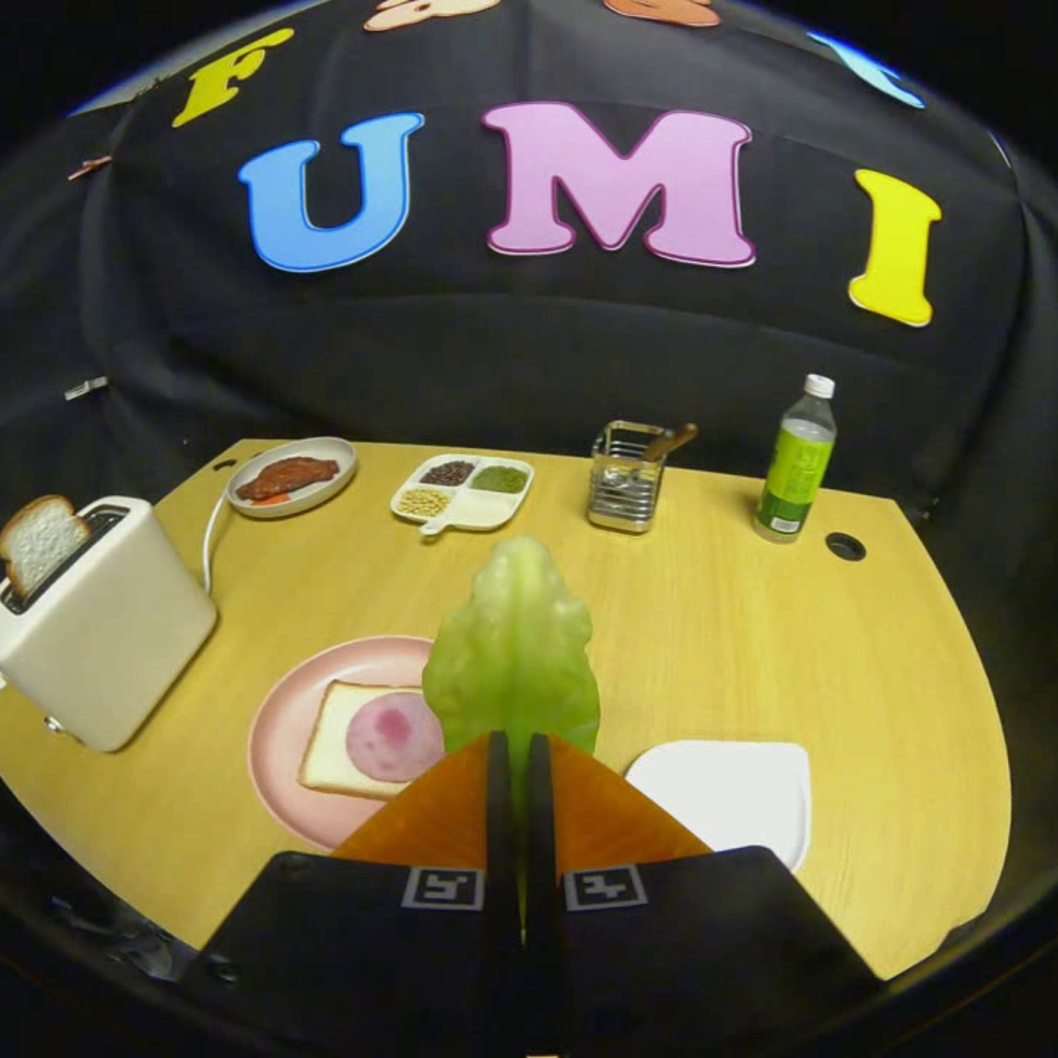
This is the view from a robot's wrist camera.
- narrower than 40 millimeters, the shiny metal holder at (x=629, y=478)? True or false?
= false
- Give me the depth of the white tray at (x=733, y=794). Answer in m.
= 0.269
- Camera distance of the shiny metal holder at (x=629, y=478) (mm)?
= 497
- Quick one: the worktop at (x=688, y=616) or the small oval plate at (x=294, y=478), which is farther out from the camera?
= small oval plate
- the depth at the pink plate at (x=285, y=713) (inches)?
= 12.8
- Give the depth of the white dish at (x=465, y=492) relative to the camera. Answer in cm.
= 59.4
